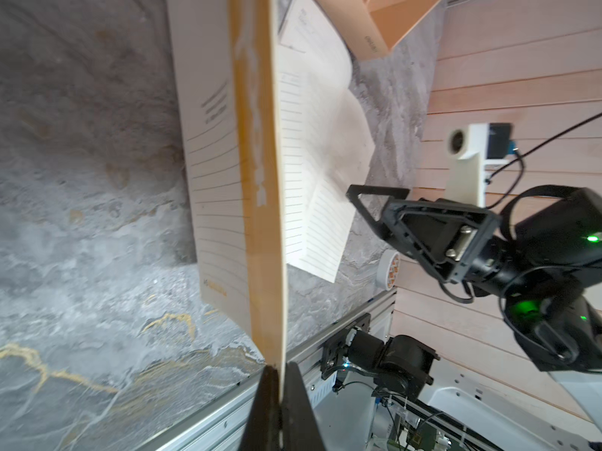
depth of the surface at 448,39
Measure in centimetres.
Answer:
68.8
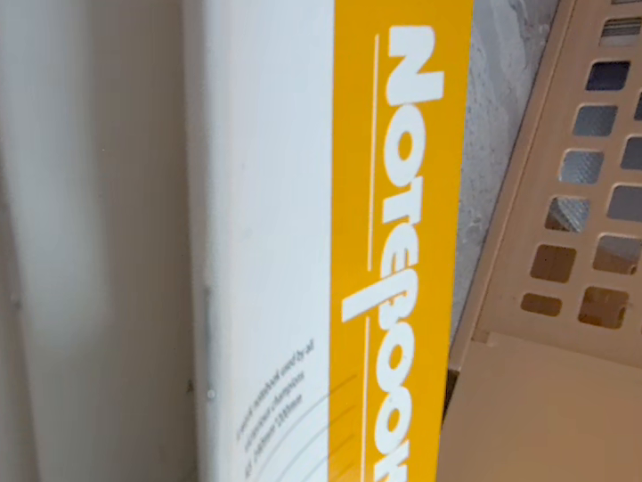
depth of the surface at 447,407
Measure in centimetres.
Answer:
25.7
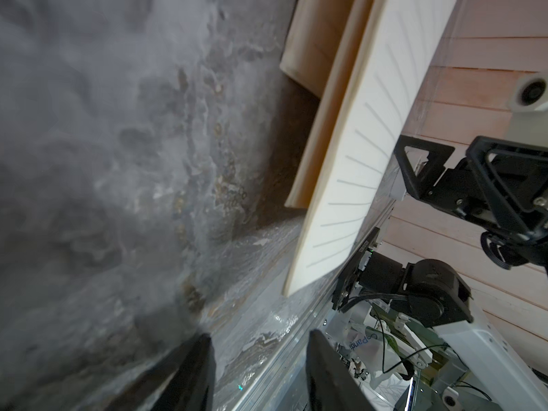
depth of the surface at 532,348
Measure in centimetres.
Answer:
58.5
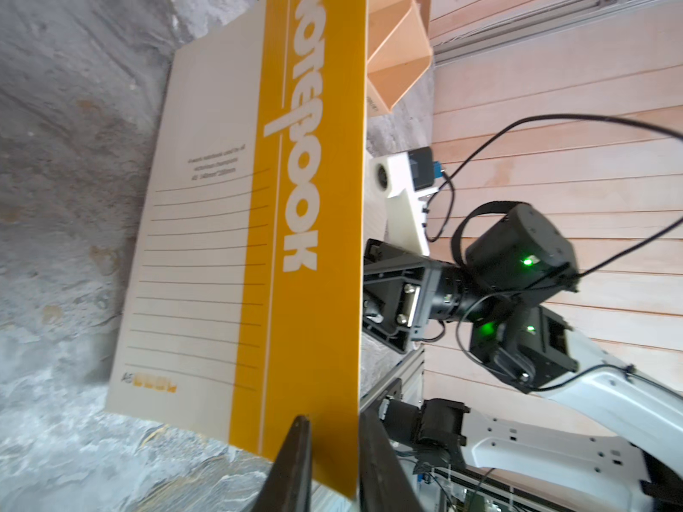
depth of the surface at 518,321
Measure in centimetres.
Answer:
25.8
